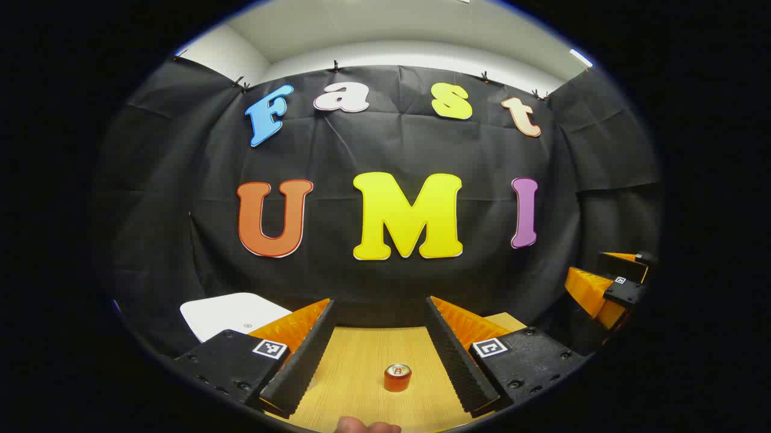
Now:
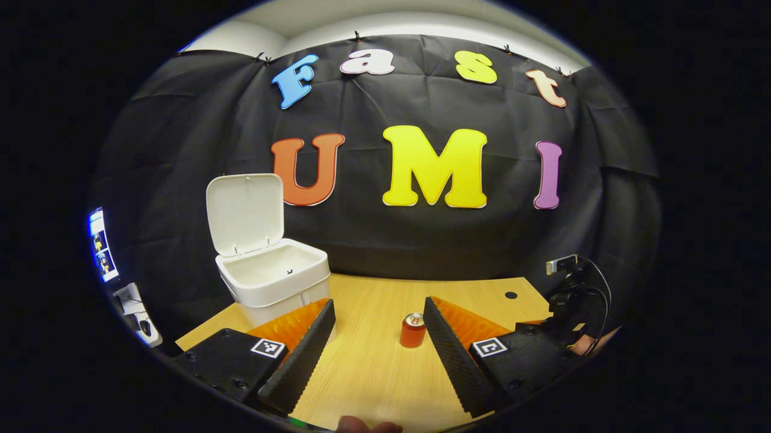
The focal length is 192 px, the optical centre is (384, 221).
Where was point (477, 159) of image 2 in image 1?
[451, 206]
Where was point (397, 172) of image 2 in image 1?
[368, 225]
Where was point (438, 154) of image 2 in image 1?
[411, 203]
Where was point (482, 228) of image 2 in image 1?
[459, 275]
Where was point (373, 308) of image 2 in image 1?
[351, 363]
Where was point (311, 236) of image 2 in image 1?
[278, 288]
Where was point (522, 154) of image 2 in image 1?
[497, 194]
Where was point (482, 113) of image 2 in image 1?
[456, 154]
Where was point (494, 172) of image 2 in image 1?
[470, 217]
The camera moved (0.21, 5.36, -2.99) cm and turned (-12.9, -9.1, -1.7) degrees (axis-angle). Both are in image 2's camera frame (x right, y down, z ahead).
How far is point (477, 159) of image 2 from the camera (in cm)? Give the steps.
Match in image 1: (451, 206)
Lens distortion: too large to triangulate
Depth ≈ 54.2 cm
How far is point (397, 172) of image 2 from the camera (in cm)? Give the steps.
Match in image 1: (368, 225)
Lens distortion: too large to triangulate
Depth ≈ 59.4 cm
